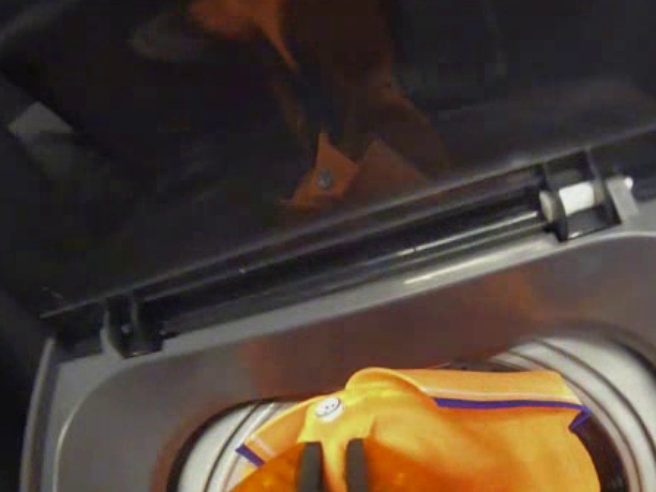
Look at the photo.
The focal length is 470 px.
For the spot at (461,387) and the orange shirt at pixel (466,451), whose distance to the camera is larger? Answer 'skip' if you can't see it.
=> spot at (461,387)
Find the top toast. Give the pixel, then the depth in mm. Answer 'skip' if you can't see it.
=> skip
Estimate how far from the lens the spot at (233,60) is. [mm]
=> 208
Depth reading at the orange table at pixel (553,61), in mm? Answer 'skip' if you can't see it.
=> skip
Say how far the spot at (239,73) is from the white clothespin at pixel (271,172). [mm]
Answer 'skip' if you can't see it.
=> skip
